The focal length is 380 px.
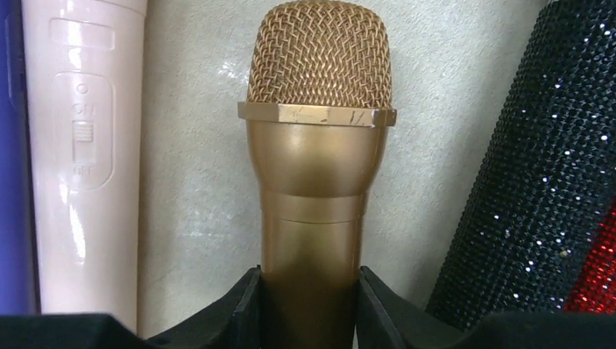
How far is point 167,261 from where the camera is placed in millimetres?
161

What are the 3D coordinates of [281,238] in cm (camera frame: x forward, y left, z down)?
(11.0, 0.8, 1.8)

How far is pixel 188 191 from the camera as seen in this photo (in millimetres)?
156

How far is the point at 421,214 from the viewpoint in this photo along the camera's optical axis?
14.9 centimetres

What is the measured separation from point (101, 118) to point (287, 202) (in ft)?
0.23

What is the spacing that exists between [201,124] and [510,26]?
123 millimetres

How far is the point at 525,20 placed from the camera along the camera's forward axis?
0.14 meters

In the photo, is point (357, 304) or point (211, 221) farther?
point (211, 221)

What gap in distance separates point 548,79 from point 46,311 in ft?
0.61

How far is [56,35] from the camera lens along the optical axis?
11.7cm

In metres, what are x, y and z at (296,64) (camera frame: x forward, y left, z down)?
(0.099, 0.003, -0.028)

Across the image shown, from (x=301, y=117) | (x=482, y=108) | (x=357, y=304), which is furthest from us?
(x=482, y=108)

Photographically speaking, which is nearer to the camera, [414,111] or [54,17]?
[54,17]

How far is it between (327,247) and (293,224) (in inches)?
0.47

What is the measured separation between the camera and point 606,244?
0.388 ft

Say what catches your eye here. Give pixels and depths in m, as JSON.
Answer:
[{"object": "gold microphone", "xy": [316, 142], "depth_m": 0.099}, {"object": "black glitter microphone", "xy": [541, 142], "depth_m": 0.111}]

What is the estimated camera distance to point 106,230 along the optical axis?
13.2cm

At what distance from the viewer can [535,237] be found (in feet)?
0.37
